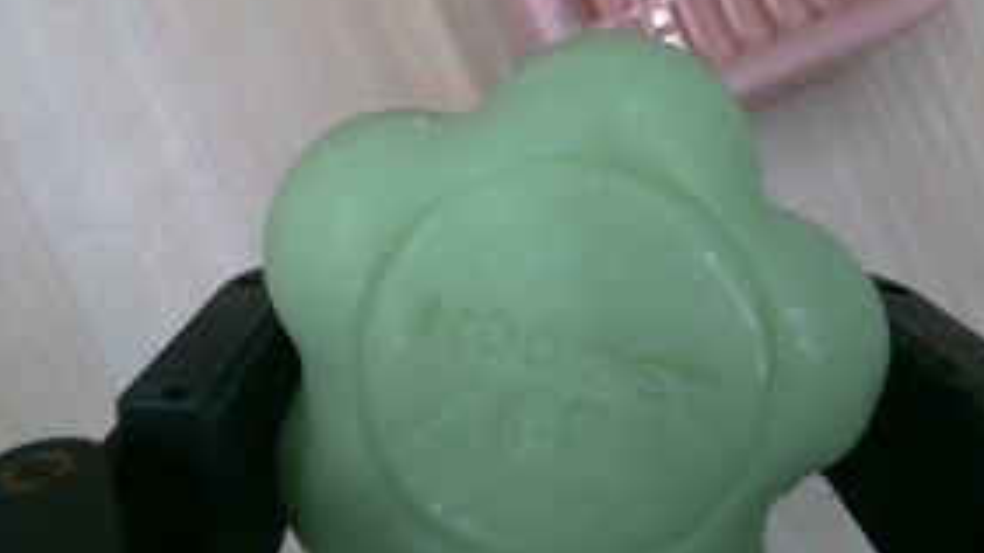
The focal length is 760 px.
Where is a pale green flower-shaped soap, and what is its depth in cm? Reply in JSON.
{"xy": [590, 334], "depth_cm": 6.8}
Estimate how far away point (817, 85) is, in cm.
17.3
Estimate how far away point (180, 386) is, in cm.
6.8
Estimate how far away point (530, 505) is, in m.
0.070
